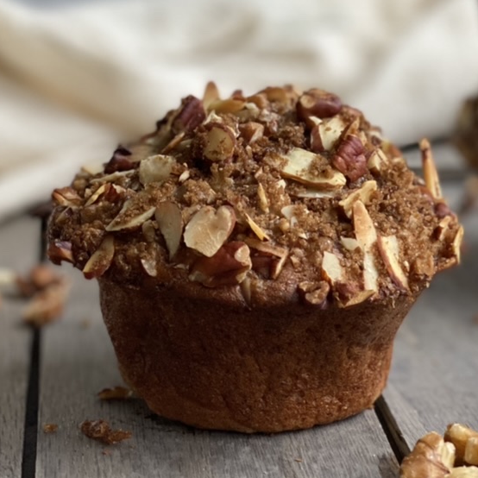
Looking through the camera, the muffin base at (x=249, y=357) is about 14.3 inches away.
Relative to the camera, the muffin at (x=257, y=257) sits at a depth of 13.9 inches.
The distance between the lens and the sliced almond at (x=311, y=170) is 14.4 inches.
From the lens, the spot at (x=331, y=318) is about 14.2 inches away.
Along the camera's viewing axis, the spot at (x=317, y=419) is 14.7 inches out.
